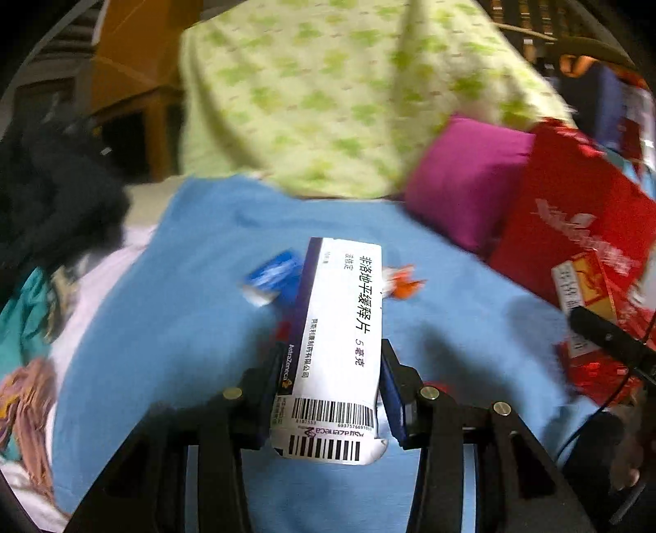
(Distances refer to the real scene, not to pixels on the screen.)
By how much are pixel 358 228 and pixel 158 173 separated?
2.557 feet

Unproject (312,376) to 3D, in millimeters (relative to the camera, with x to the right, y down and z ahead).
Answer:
(-5, 38, 95)

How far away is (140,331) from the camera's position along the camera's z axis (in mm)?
274

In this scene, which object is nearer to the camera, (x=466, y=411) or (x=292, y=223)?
(x=466, y=411)

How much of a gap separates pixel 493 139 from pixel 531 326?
0.445 metres

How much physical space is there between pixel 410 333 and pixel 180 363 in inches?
11.14

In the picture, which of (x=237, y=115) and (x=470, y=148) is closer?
(x=470, y=148)

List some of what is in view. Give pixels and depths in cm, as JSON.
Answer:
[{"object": "blue cloth", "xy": [164, 328], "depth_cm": 28.5}, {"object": "blue wrapper", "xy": [273, 277], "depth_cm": 34.4}, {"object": "orange wrapper", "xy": [404, 283], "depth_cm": 34.9}]

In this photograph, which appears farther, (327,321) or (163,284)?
(163,284)

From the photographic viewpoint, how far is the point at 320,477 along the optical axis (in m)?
0.162

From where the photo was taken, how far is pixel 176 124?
72.7cm

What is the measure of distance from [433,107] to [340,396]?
0.911m

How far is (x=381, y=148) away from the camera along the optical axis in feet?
2.824

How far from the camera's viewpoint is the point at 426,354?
0.269 meters

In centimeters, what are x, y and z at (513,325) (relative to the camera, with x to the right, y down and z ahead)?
(29.7, 7.2, 31.1)

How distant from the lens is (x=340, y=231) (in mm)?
526

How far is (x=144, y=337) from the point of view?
26.8 cm

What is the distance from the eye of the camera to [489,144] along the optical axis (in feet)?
1.441
